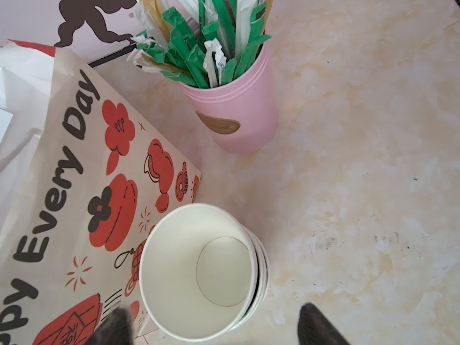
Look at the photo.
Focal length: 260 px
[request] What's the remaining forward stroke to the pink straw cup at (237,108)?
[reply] 219 millimetres
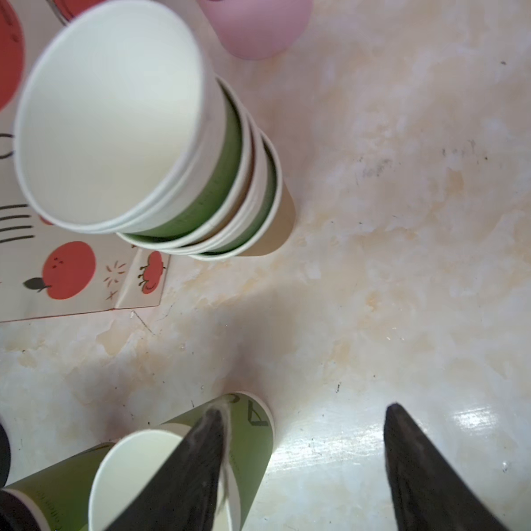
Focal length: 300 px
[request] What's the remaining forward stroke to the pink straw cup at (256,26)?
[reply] 255 millimetres
